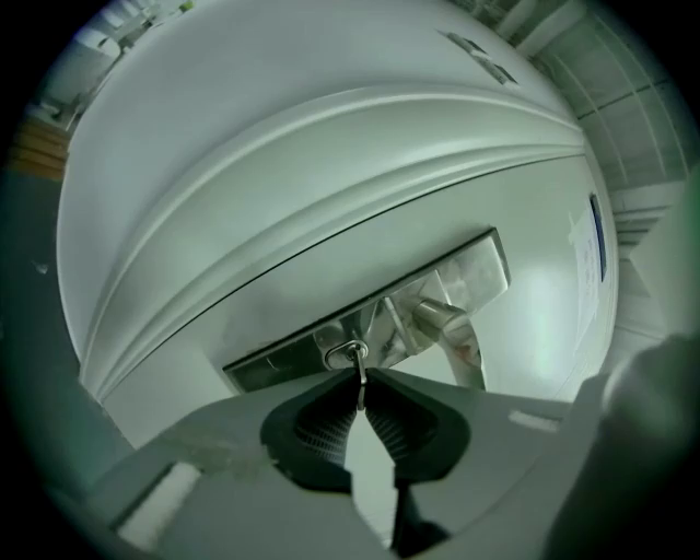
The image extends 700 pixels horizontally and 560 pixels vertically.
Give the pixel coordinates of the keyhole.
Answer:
(347, 353)

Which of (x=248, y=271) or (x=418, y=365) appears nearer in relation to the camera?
(x=248, y=271)

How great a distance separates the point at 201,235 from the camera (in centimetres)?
10.1

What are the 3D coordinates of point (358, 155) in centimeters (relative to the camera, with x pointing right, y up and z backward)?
(0.5, 9.9, -11.1)

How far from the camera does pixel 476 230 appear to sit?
0.452ft

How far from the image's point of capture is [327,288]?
0.127 m

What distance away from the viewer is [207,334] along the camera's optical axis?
0.117 meters

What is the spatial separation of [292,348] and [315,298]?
45mm

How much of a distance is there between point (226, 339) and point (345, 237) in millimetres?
135

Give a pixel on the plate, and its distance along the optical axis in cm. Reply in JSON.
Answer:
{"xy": [481, 272], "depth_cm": 14.1}

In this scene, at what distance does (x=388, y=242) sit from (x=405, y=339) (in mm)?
81

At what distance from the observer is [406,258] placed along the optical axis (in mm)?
134

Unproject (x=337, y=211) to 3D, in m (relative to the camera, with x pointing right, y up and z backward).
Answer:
(-0.011, 0.055, -0.122)

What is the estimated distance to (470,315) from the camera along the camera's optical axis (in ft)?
0.496

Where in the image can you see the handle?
(443, 318)

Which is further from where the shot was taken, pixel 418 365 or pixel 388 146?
pixel 418 365

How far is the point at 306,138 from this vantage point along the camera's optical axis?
0.322 ft

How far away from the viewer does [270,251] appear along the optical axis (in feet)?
0.385

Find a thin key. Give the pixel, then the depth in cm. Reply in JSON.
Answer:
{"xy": [360, 382], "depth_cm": 9.7}

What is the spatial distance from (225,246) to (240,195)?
0.133ft

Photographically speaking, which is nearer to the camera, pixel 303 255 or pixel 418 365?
pixel 303 255
